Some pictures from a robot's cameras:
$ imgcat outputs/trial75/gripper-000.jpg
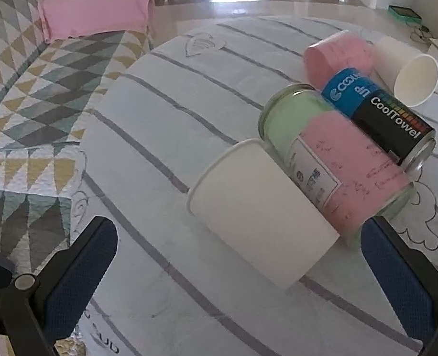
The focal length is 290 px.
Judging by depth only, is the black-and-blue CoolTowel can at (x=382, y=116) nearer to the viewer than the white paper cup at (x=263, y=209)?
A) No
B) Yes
A)
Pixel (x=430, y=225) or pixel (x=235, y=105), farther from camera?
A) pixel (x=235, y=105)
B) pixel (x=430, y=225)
A)
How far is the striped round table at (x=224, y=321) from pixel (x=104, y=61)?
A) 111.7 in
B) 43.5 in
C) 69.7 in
B)
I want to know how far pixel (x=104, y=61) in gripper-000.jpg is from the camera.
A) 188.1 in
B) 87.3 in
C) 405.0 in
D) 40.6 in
D)
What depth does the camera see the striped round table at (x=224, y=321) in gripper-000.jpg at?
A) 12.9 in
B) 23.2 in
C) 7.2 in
C)
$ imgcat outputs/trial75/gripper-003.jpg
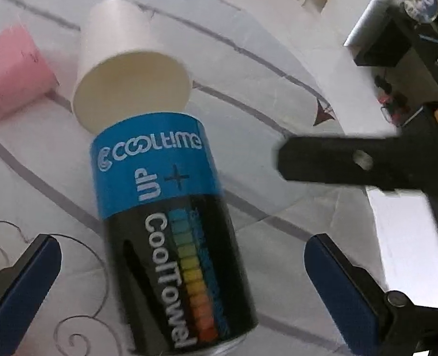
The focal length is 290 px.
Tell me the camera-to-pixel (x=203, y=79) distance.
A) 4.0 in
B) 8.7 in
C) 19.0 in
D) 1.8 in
B)
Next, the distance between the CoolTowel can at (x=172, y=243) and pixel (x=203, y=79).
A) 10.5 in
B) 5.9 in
B)
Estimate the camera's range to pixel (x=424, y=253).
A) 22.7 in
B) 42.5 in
B)
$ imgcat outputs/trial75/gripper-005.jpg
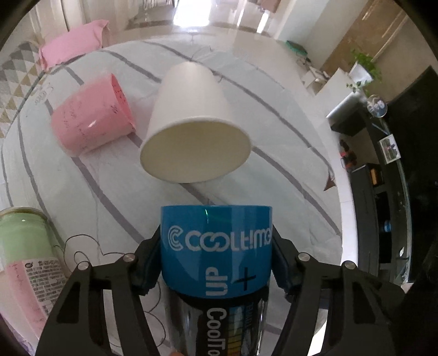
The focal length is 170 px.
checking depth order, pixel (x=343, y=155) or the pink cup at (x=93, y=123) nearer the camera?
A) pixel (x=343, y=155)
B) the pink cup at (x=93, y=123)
B)
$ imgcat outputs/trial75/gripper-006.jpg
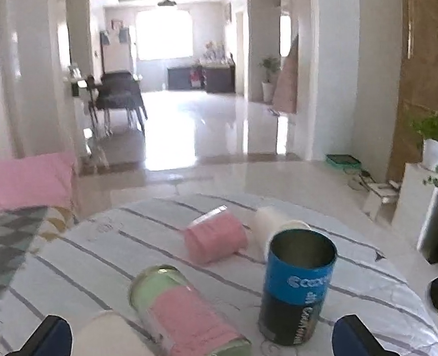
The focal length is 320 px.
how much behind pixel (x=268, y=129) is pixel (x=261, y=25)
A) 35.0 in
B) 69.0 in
A)
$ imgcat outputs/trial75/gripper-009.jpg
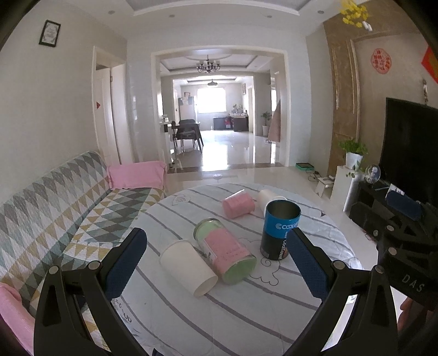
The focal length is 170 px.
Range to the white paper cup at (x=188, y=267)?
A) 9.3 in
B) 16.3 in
A)
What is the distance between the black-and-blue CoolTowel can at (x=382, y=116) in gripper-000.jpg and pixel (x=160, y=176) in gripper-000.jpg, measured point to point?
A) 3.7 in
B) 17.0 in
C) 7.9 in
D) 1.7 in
C)
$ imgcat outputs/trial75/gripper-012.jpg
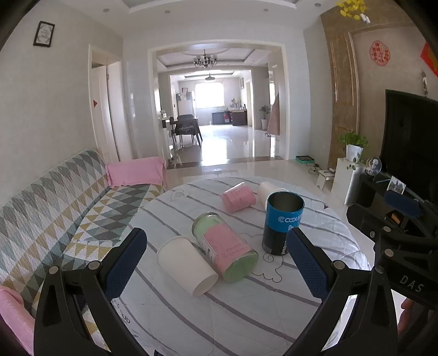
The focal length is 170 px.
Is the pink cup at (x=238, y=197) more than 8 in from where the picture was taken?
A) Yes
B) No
A)
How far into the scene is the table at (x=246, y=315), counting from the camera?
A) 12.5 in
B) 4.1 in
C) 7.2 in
C)
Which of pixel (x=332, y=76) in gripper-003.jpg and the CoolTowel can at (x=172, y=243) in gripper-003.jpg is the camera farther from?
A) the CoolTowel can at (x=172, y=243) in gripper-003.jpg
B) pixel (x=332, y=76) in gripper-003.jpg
B)
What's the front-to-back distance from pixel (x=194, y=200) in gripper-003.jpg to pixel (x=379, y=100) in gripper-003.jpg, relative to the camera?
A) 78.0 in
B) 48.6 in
B)
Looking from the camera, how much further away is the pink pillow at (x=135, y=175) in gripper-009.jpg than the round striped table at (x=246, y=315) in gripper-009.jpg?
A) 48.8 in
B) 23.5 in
A)
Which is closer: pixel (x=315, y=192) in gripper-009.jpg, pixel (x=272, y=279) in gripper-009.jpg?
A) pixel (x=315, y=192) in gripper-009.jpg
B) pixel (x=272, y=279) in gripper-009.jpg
B)
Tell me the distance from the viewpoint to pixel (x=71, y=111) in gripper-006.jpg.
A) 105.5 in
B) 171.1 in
A)
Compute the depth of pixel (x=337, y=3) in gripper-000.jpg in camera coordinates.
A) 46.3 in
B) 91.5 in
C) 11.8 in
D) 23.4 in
B)
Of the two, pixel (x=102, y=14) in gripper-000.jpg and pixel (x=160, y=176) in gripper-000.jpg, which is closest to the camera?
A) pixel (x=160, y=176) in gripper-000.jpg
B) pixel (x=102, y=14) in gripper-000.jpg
A)
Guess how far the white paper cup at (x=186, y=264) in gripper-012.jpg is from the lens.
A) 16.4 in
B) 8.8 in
B)
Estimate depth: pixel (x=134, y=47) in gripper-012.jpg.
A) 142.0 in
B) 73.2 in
B)
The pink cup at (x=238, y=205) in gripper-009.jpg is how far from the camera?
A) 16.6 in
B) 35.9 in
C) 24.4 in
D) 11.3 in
A)
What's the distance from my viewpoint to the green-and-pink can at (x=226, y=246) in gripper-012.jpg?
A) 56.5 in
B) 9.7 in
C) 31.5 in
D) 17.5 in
B)
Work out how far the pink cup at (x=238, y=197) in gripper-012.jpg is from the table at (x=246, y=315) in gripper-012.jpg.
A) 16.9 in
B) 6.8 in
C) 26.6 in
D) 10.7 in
D)
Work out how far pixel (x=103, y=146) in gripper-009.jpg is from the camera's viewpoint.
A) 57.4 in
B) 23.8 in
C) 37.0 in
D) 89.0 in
D)
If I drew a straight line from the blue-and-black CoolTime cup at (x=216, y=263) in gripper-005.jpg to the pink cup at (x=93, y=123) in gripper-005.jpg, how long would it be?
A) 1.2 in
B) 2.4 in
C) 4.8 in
C)
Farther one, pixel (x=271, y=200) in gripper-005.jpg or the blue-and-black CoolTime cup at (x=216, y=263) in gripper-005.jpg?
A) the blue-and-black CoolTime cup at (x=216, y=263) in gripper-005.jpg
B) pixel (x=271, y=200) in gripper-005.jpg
B)
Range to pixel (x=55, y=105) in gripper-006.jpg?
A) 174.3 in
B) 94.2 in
B)
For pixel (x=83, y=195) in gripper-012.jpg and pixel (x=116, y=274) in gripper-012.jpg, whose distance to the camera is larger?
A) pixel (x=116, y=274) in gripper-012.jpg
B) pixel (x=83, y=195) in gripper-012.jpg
B)
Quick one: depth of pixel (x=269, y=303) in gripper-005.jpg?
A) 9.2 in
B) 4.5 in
B)
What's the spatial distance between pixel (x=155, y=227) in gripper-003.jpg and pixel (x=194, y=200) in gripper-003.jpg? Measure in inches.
0.8 in.
